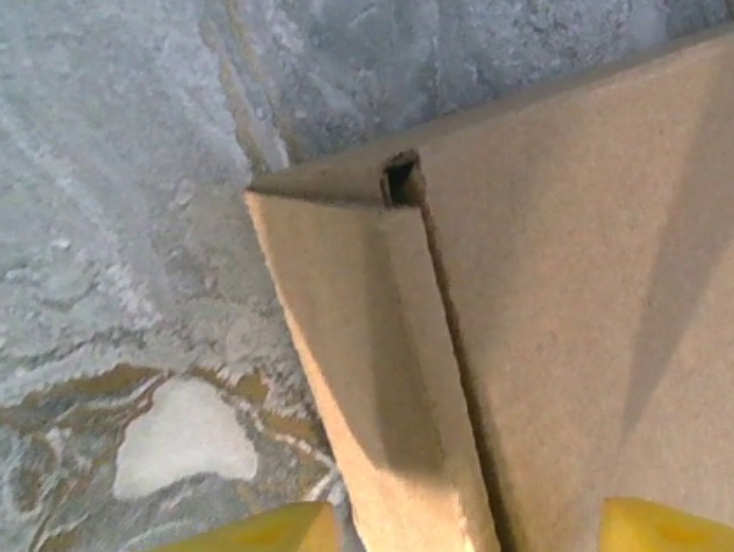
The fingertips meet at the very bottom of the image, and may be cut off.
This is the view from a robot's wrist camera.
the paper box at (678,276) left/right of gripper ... Right
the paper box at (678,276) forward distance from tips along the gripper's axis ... 3 cm
